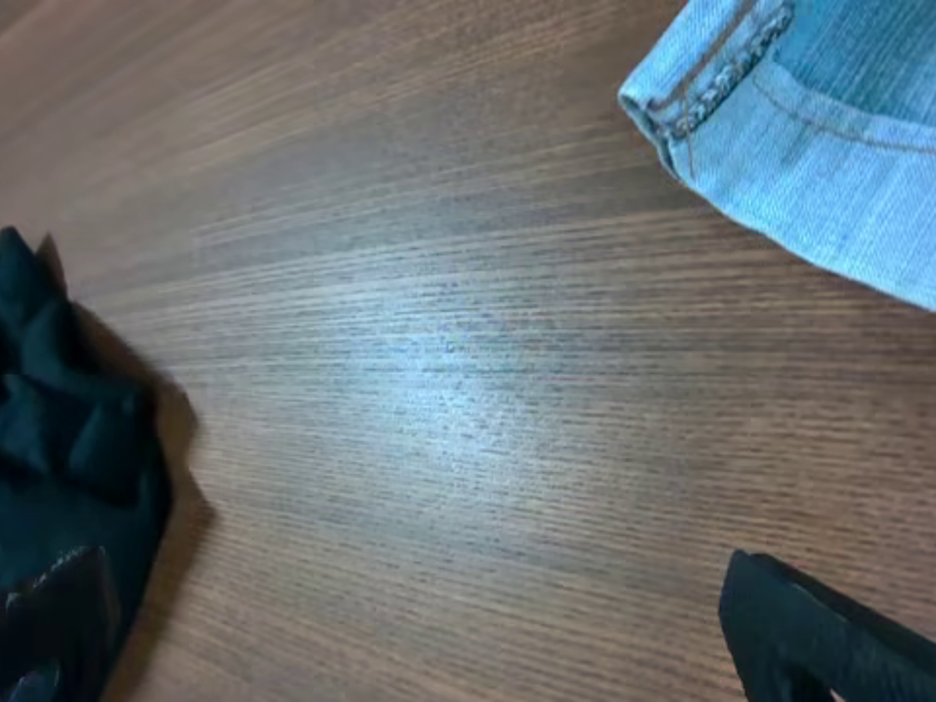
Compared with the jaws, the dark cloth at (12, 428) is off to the left.
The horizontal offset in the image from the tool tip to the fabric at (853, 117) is 4 in right.
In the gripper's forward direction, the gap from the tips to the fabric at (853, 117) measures 3 in.
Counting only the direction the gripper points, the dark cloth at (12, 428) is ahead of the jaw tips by 8 in.
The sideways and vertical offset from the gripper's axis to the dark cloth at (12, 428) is 9 in left and 4 in down.
